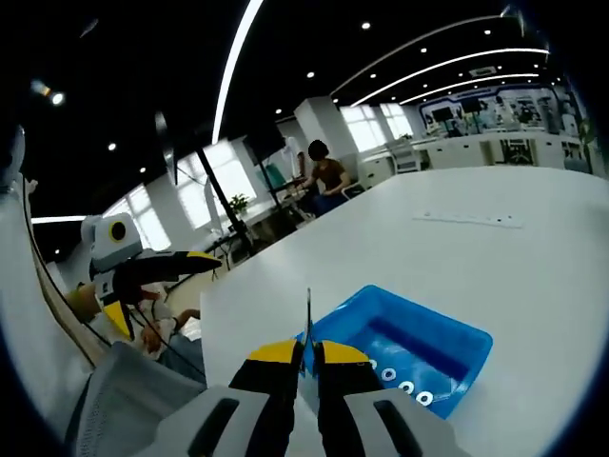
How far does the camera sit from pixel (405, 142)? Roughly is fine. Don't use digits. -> seven feet
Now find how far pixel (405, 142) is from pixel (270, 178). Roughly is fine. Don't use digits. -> six feet
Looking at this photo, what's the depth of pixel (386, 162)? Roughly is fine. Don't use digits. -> nine feet
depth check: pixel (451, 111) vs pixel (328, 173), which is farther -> pixel (451, 111)
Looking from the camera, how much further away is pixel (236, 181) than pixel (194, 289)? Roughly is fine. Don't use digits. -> three feet
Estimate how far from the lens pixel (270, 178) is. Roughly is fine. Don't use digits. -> six feet
